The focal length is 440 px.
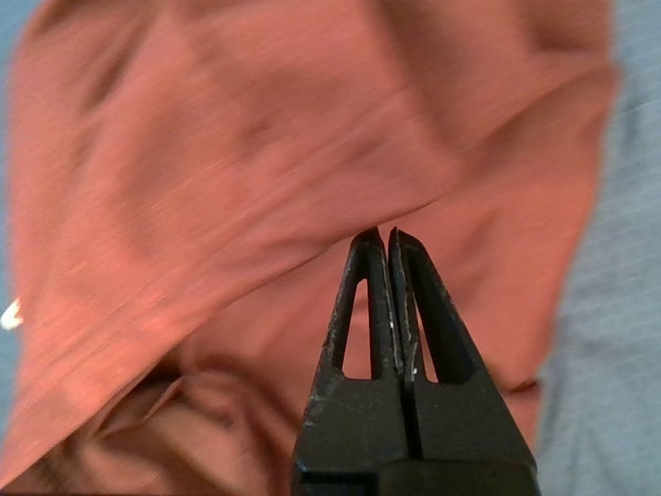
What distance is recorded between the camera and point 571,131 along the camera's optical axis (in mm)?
182

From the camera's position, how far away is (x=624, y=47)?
0.628 feet

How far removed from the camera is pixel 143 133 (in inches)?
7.40

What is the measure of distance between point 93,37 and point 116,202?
72mm

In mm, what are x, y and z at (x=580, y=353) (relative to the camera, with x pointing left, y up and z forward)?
(-119, -50, 206)

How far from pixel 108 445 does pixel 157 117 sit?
0.523 ft

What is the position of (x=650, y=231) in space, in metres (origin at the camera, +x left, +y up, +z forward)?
(-0.147, 0.008, 0.197)

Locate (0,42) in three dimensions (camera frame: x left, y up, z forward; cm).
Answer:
(16.3, 10.2, 22.3)

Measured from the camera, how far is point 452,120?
17.7cm

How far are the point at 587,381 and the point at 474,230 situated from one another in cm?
9.6

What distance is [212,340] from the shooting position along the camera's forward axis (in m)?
0.212

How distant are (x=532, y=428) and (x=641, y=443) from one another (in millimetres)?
57

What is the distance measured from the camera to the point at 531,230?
0.615 ft

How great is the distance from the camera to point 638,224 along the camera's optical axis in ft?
0.649

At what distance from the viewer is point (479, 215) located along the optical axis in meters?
0.188

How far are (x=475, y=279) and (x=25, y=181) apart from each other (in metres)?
0.206

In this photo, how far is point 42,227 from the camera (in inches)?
8.08

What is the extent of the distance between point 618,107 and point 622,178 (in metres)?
0.032
